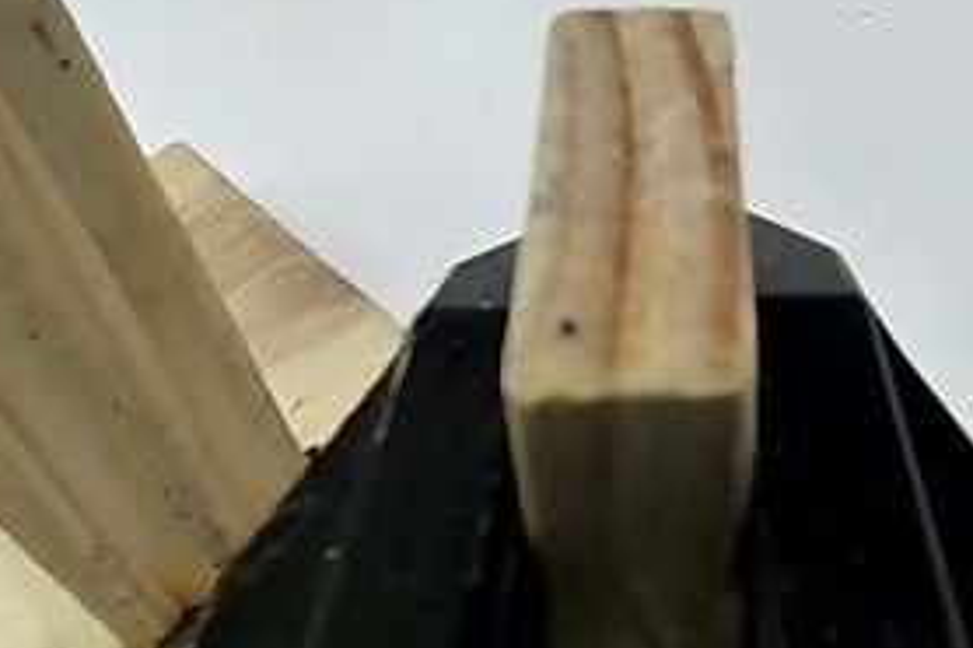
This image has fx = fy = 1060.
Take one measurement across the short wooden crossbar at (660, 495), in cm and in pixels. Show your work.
Actual size ≈ 1.3 cm
Edge pixels: (519, 495), (747, 495)
Apparent size = 747 - 519 = 228 px
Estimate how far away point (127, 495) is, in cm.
14.6
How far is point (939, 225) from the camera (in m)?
0.213
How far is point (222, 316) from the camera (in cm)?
14.6
